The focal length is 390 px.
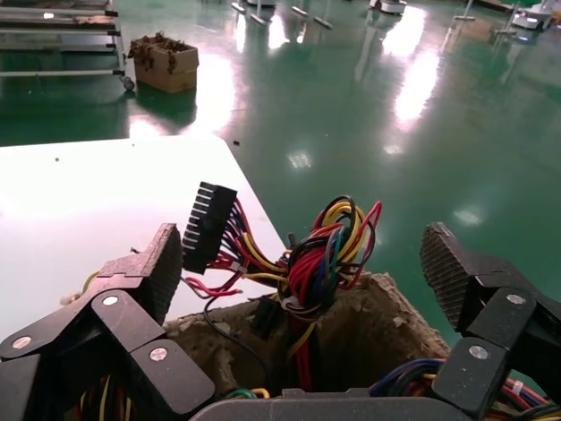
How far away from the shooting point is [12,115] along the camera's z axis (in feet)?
7.172

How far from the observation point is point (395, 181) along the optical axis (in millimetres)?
2254

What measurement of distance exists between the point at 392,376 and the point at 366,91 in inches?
132.57

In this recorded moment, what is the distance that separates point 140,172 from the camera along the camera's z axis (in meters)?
0.740

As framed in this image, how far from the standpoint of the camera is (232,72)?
323.1cm

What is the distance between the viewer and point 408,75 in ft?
12.520

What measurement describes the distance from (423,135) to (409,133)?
10.9 centimetres

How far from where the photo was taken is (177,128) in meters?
2.345

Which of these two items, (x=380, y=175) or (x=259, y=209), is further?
(x=380, y=175)

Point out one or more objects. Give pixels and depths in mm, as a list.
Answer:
- black plug (208, 225): 216 mm

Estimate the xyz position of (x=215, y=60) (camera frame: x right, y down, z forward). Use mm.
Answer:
(-572, -1312, 3419)

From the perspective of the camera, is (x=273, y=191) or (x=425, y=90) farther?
(x=425, y=90)

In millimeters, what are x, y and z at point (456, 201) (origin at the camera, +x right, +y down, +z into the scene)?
(981, -47, 2181)

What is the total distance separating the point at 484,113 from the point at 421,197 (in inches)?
64.66

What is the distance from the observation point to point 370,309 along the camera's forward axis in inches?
8.85

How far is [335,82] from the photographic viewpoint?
11.022 feet

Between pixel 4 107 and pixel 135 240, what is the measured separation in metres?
2.255
